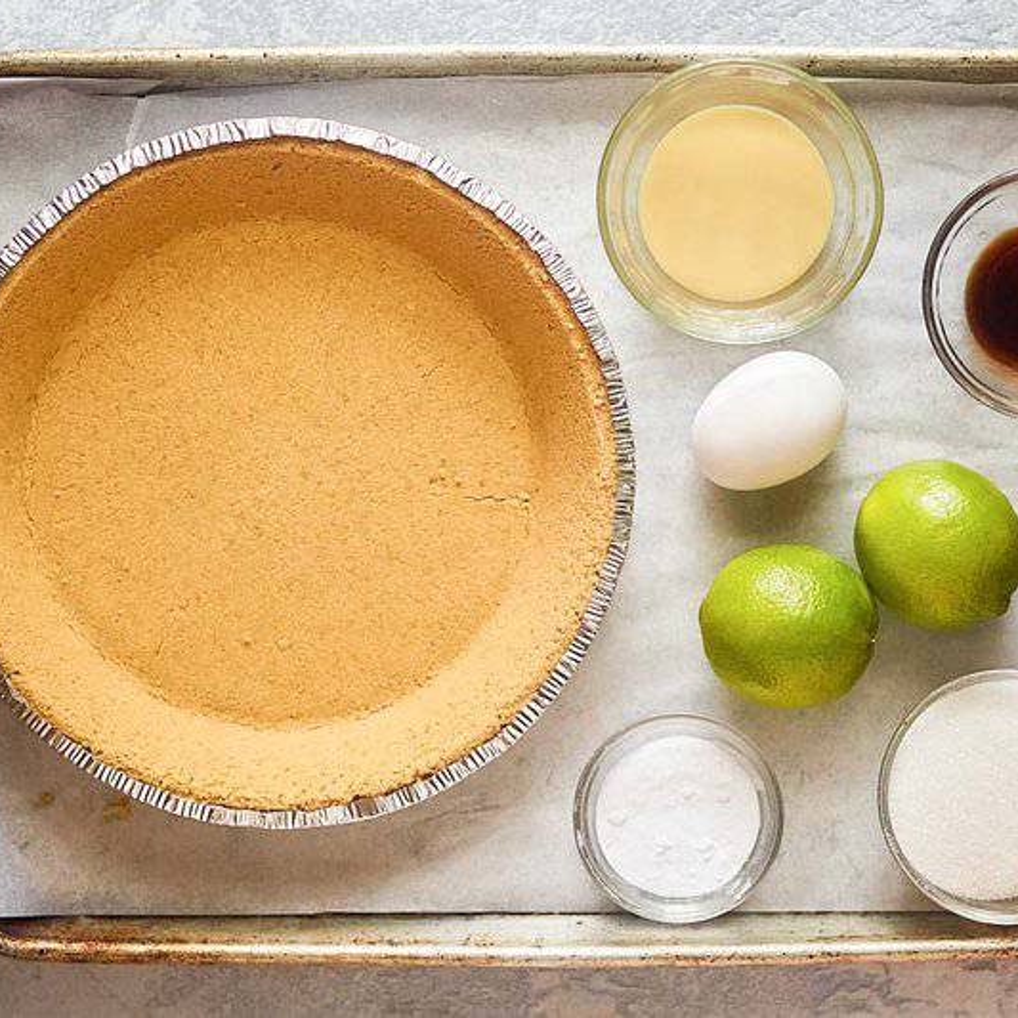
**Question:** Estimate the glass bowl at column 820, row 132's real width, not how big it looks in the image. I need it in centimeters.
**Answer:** 10.1 centimetres.

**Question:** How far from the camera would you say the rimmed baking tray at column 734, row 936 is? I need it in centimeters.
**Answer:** 70.8 centimetres.

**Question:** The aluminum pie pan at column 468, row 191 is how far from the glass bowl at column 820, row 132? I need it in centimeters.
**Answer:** 12.8 centimetres.

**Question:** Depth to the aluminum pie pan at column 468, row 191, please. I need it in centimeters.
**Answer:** 68.6 centimetres.

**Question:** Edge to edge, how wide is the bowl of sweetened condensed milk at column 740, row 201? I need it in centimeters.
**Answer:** 10.1 centimetres.

